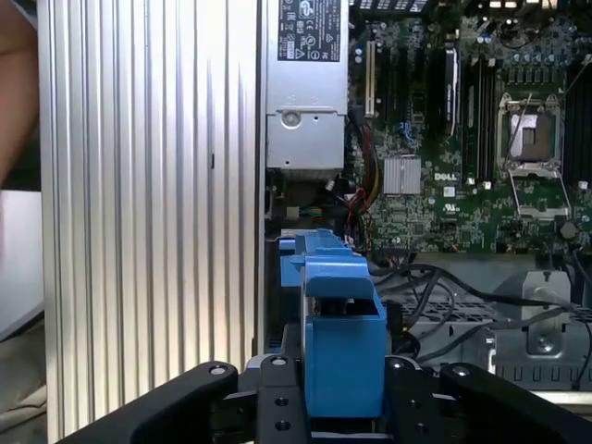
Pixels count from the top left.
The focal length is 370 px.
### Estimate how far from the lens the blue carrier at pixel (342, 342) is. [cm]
Roughly 10.1cm from the viewpoint.

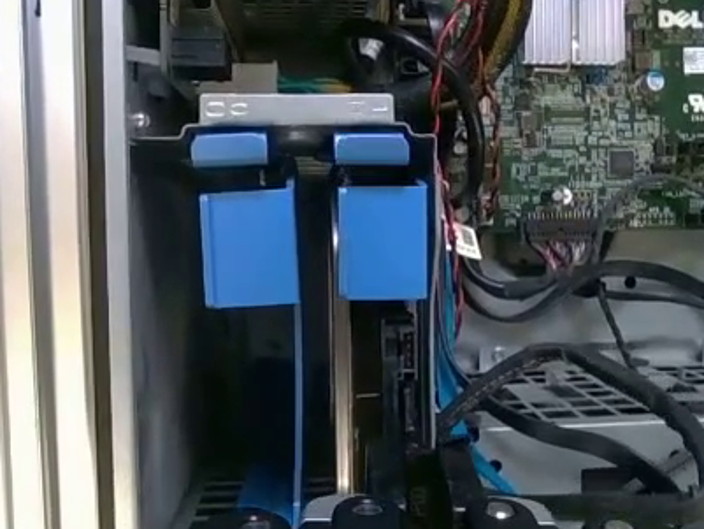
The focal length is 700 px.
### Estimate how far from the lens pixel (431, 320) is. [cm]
Roughly 16.5cm from the viewpoint.

